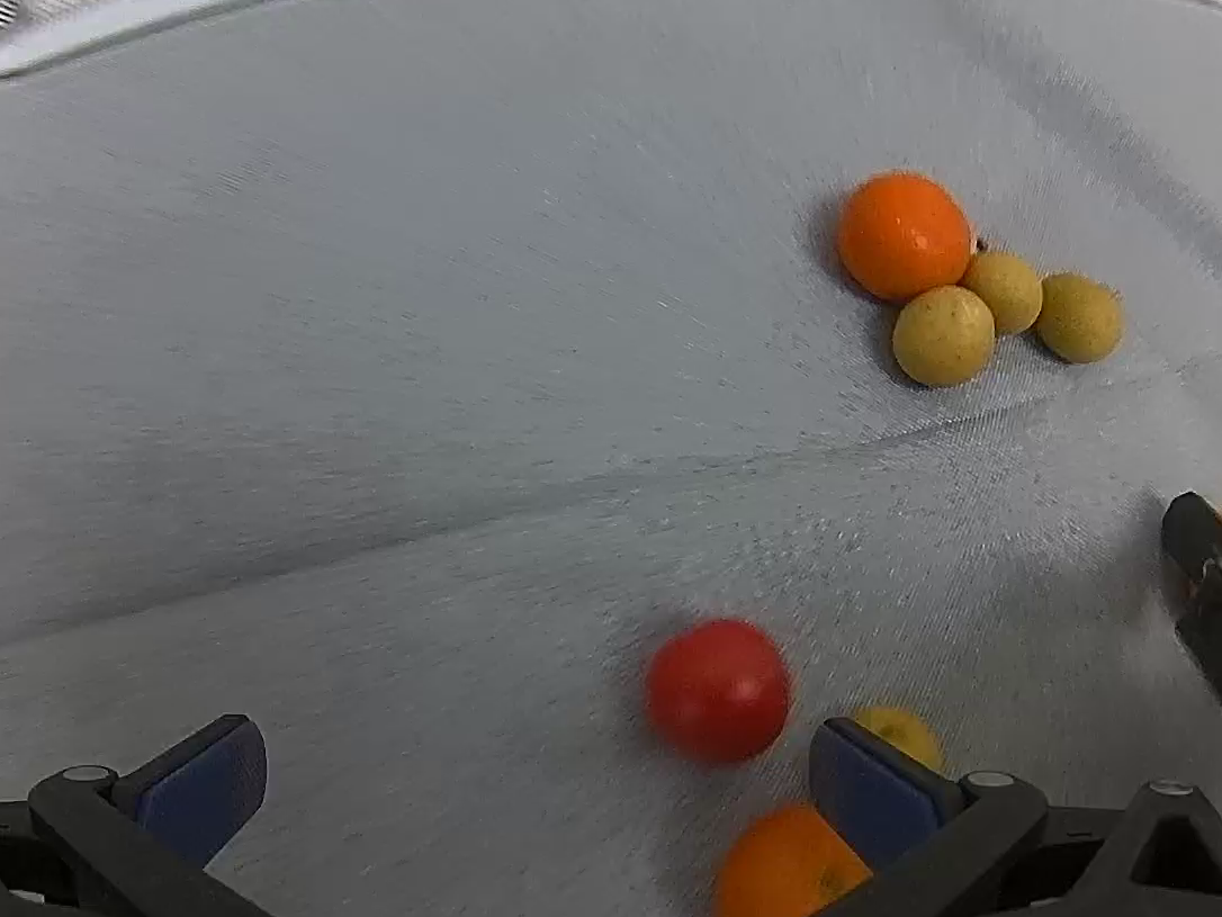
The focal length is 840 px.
[request] Looking through the camera, how would the orange seen at (901,235) have to move, left/right, up/down and forward/back, to end up at the small red tomato seen at (720,692)?
[reply] 0.057 metres to the left, 0.107 metres down, 0.031 metres back
[request] Is the small red tomato seen at (720,692) less broad than 0.06 metres? (Y/N)
[reply] Y
